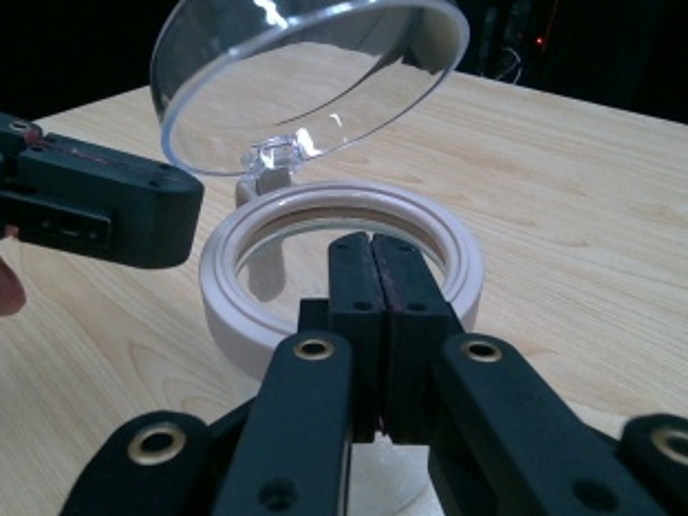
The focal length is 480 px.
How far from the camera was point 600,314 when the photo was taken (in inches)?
9.62

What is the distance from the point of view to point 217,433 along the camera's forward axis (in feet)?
0.198

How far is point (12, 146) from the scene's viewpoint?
0.113 meters

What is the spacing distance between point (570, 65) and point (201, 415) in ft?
5.467

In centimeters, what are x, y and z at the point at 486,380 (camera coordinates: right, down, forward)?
(1.9, 1.6, 6.4)

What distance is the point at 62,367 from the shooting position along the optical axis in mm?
216

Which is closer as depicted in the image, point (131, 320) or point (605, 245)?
point (131, 320)

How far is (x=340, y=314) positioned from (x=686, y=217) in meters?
0.323

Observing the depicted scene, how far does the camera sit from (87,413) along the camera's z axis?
19.7cm

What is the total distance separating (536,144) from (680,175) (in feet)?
0.335

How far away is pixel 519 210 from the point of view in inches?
12.56

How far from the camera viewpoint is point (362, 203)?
0.162 metres

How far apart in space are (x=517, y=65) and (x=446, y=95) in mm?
1419

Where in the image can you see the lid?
(305, 69)

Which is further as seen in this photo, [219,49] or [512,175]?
[512,175]

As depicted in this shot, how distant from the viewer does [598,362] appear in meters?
0.220

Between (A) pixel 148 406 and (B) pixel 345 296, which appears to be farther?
(A) pixel 148 406

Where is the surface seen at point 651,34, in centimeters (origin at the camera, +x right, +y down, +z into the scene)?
(80.7, -58.8, 127.2)
